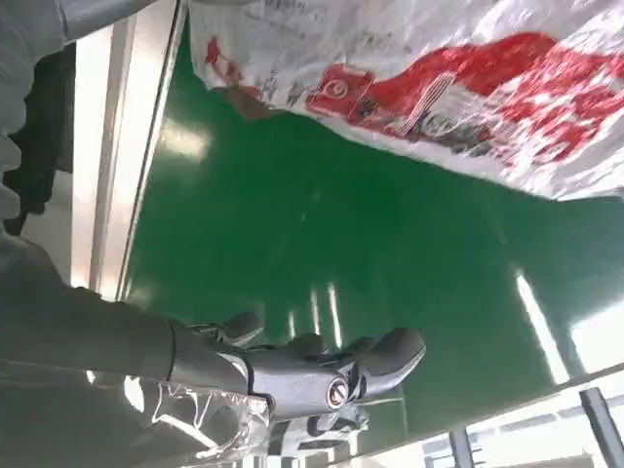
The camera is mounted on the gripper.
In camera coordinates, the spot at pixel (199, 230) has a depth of 0.337 m.
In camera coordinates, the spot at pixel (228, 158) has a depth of 0.276 m.
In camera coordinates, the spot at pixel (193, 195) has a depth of 0.305 m.
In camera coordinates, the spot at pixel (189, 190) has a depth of 0.300 m.
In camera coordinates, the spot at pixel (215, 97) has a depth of 0.239 m.
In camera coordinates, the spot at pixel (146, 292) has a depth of 0.412 m.
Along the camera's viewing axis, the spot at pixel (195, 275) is 0.390 m out.
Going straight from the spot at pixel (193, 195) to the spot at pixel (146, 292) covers 0.157 m.
